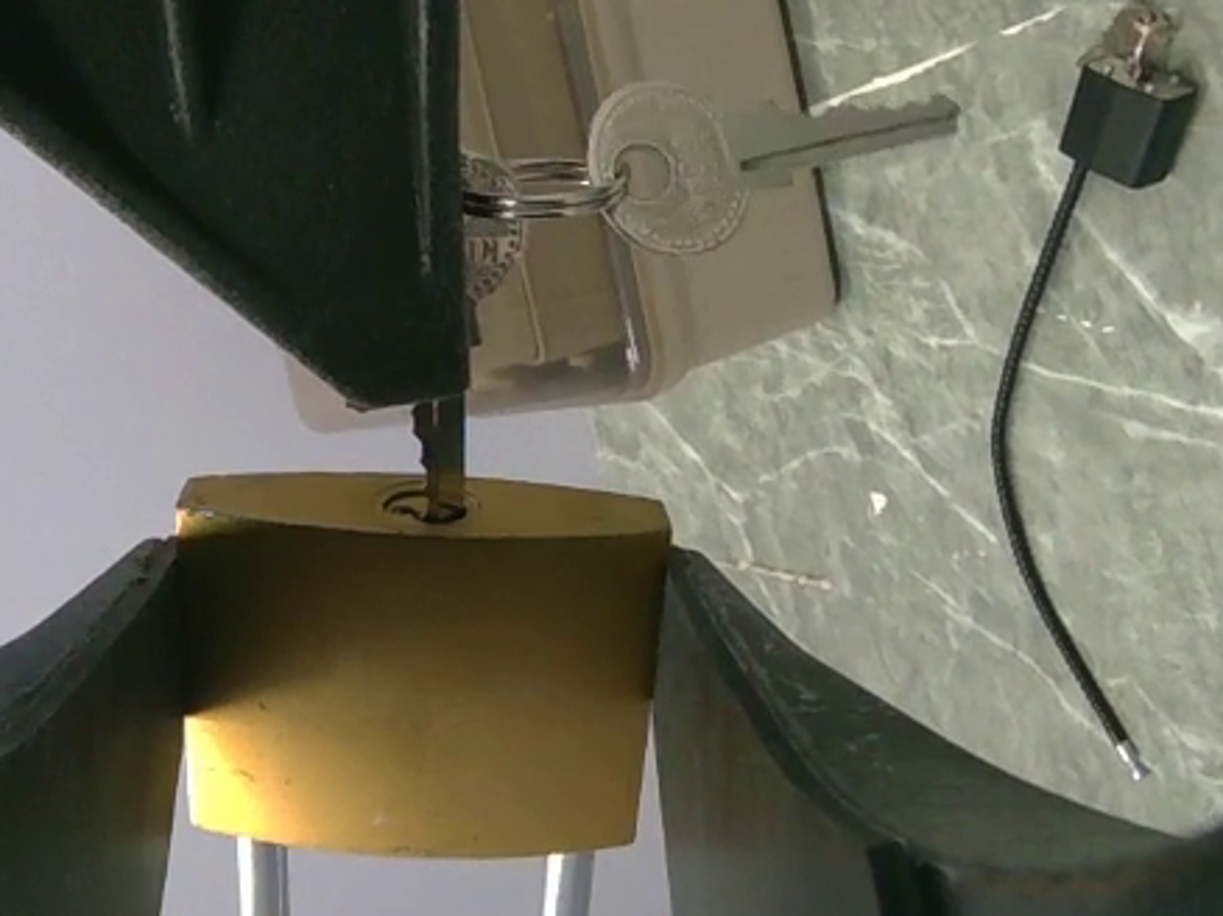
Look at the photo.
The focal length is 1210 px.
[request] From the camera's view, does putting your hand on the left side of the brass padlock and pushing move the brass padlock toward the black plug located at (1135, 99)?
[reply] Yes
[request] If a tool sweeps the key located at (691, 154) leftward in the camera image, does the key located at (691, 154) get closer to the brass padlock?
[reply] Yes
[request] Does a tool sliding straight from the black plug to the key located at (691, 154) move toward the image's right edge?
[reply] No
[request] Scrolling through this picture from its lower end, which of the brass padlock or the key located at (691, 154) do you come across first?
[reply] The brass padlock
[request] If a ripple spread out evenly in all directions from the camera, which object would it pass second, the key located at (691, 154) or the black plug?
[reply] The black plug
